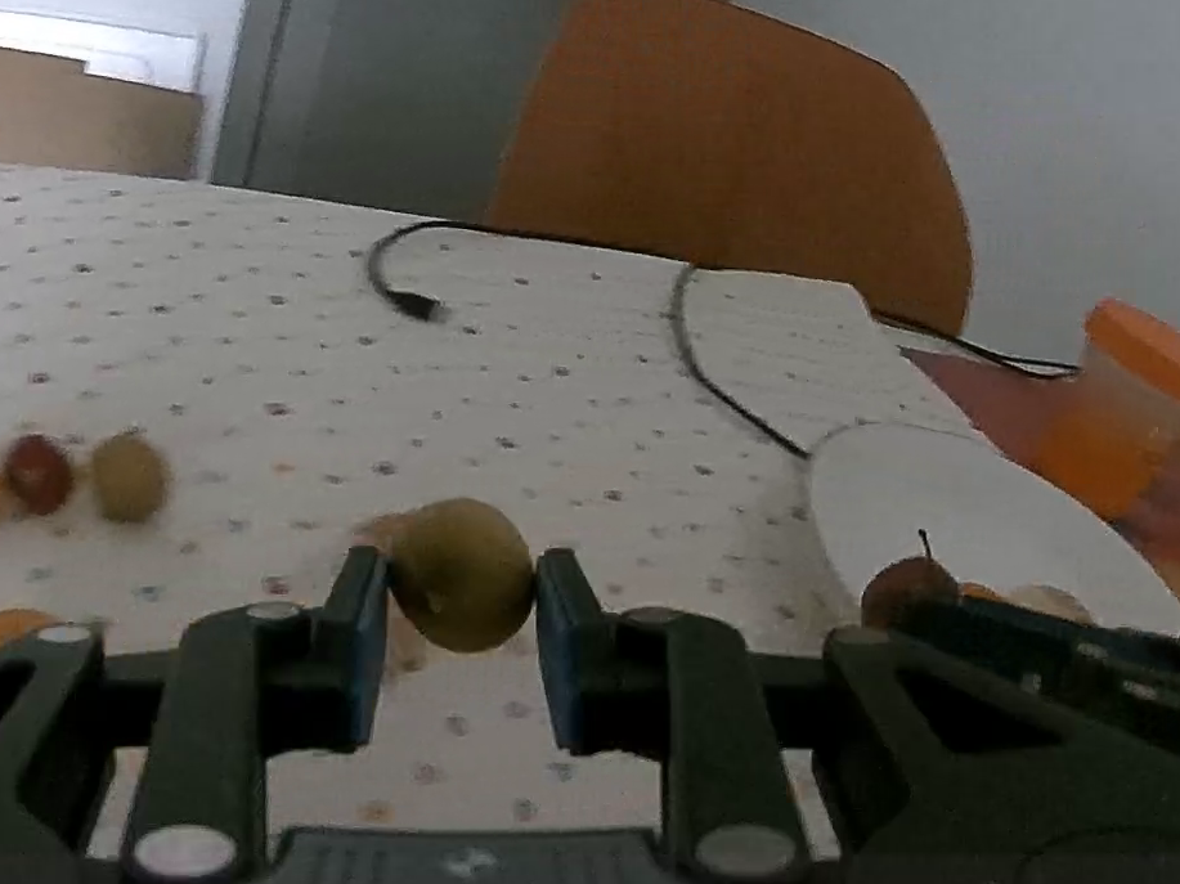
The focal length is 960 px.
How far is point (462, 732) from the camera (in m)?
0.251
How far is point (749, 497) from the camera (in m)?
0.392
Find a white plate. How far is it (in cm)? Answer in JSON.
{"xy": [880, 487], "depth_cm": 38.3}
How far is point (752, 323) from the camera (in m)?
0.558
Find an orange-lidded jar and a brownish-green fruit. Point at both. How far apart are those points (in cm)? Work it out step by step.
Orange-lidded jar: at (1138, 387), depth ≈ 45.8 cm
Brownish-green fruit: at (130, 475), depth ≈ 28.0 cm
Difference across the image ≈ 49.1 cm
Depth difference = 45.8 − 28.0 = 17.8 cm
Distance = √(difference across the image² + depth difference²) = √(49.1² + 17.8²) = 52.2 cm
